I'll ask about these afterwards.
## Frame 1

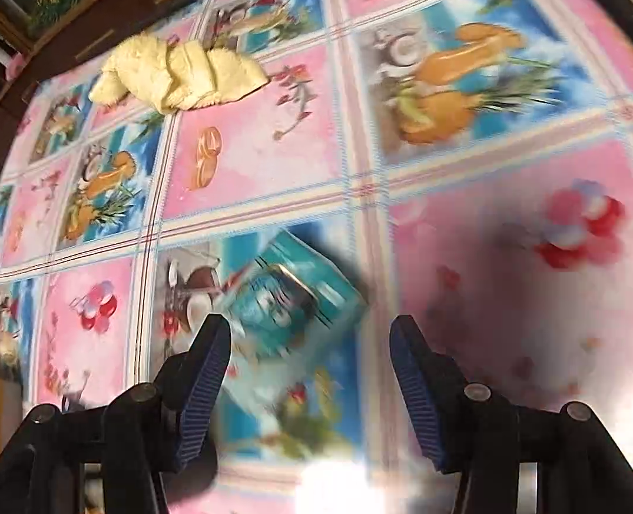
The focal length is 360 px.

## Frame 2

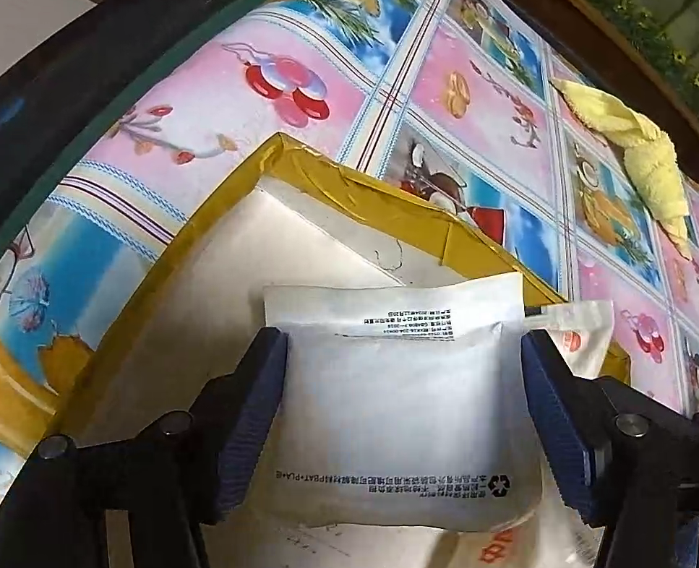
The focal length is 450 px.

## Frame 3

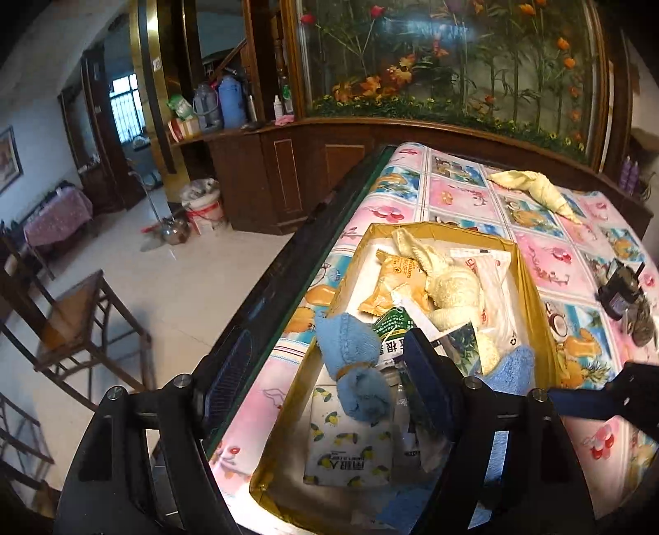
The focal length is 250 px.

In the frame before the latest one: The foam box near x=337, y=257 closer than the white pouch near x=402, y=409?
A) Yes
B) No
B) No
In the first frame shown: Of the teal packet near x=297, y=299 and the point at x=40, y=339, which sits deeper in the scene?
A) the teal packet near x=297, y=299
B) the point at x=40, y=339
B) the point at x=40, y=339
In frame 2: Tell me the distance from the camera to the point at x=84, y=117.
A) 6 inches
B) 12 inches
A) 6 inches
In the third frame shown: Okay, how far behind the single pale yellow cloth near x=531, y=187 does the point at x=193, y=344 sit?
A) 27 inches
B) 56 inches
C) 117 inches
A) 27 inches
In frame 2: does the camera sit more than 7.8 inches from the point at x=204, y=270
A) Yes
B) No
B) No
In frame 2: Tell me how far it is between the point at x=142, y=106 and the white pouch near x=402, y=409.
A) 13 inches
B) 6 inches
B) 6 inches
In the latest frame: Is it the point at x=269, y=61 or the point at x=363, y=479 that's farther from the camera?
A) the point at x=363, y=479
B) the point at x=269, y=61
B) the point at x=269, y=61
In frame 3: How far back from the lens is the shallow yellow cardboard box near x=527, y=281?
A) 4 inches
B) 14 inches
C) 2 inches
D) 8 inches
D) 8 inches
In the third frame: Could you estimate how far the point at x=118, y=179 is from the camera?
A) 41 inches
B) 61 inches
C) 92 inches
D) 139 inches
C) 92 inches
